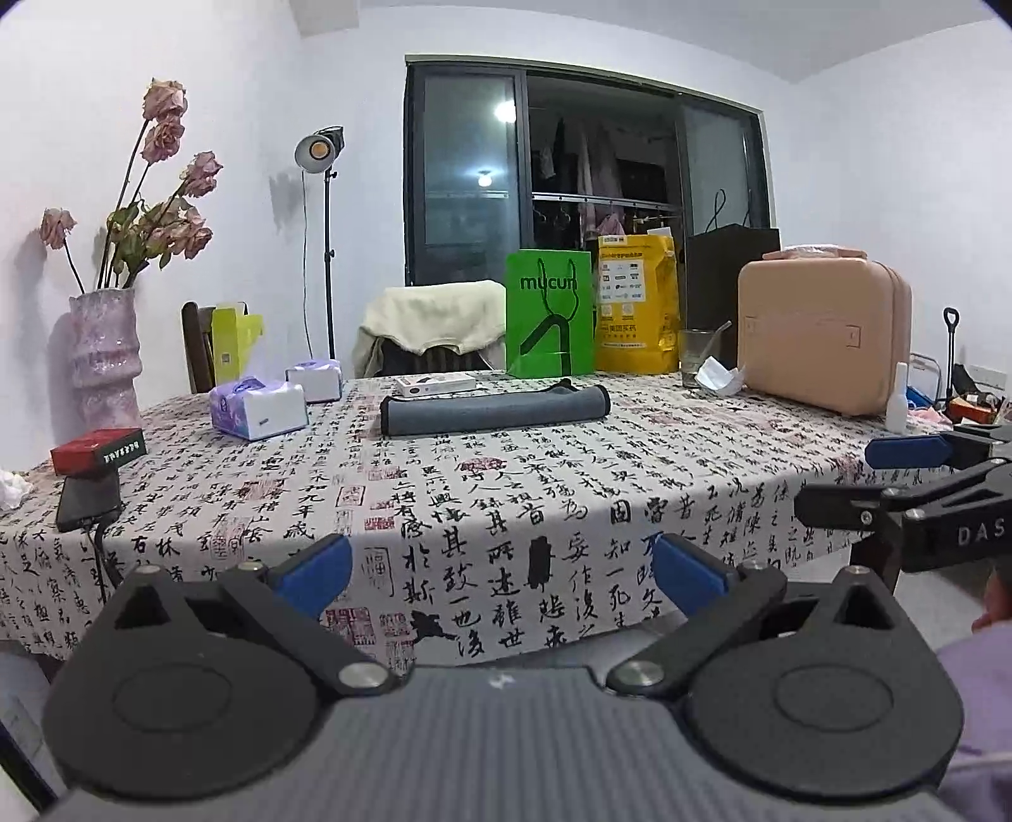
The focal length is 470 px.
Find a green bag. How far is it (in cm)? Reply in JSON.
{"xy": [549, 315], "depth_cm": 96.8}
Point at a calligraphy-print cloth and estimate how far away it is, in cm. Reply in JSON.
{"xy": [506, 506], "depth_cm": 35.7}
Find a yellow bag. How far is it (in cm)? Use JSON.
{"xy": [636, 304], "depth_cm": 97.6}
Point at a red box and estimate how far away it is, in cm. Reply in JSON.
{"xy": [98, 451], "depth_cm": 40.9}
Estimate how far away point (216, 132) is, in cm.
106.8
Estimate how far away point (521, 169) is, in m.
2.330
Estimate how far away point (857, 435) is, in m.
0.491
